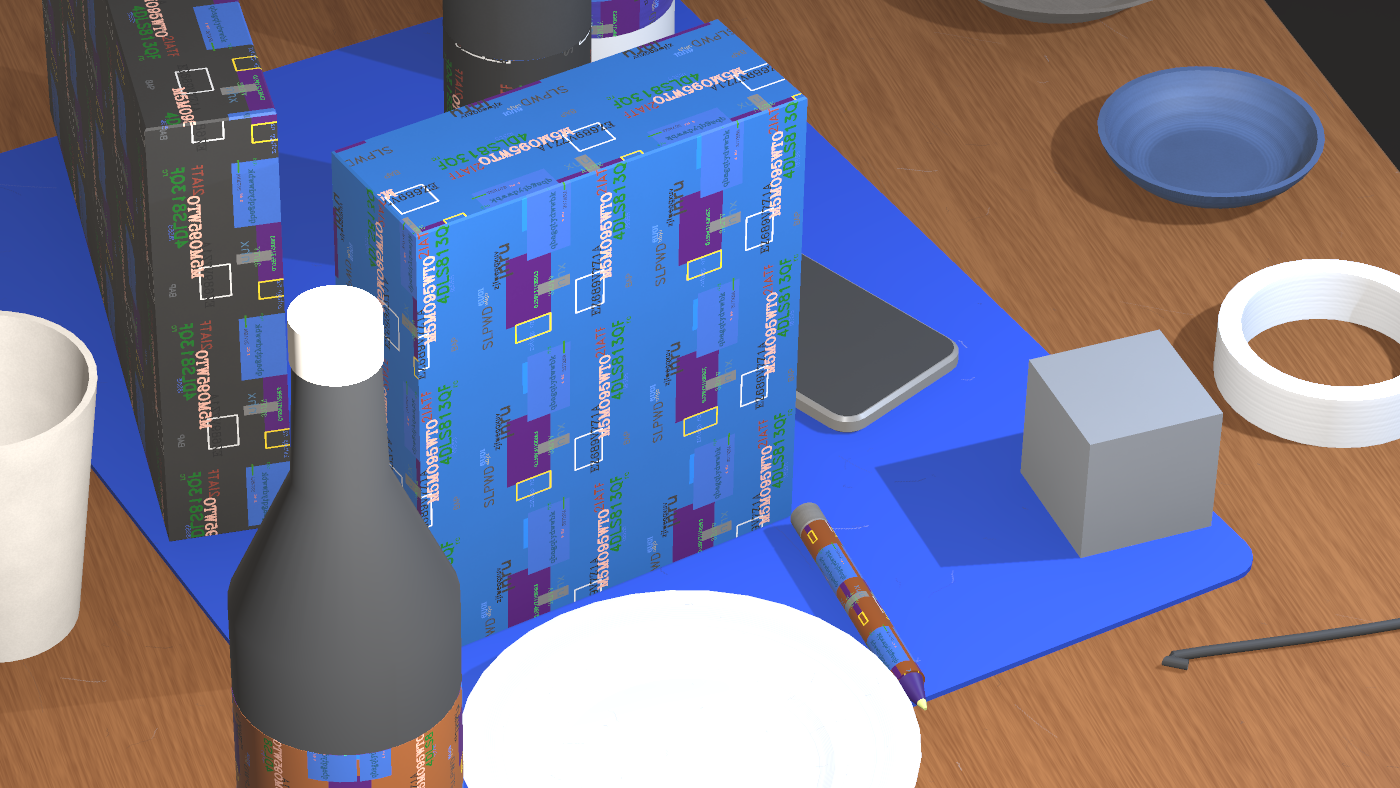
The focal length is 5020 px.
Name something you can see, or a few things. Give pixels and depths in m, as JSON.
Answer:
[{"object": "block", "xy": [1120, 443], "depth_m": 1.914}, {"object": "bottle", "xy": [344, 588], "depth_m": 1.599}]

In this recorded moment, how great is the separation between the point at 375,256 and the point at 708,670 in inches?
8.23

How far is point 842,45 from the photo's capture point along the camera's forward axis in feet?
7.290

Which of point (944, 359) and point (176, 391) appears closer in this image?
point (176, 391)

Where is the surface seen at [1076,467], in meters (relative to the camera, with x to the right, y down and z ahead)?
(0.144, 0.028, 1.927)

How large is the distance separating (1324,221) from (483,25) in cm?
38.1

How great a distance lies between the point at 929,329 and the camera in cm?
204.3

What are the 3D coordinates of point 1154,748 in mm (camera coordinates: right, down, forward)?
(169, 131, 1862)

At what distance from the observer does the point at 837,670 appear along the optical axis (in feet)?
6.134

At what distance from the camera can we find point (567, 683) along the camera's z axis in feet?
6.122

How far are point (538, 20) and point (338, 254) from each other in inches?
7.85

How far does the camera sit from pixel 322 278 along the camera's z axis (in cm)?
207.6

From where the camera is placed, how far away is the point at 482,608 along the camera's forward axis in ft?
6.198

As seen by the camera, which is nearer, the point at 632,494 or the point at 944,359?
the point at 632,494

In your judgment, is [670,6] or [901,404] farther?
[670,6]

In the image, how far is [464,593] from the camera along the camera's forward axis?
1879mm

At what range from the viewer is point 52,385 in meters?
1.881

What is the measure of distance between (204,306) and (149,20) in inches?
4.28
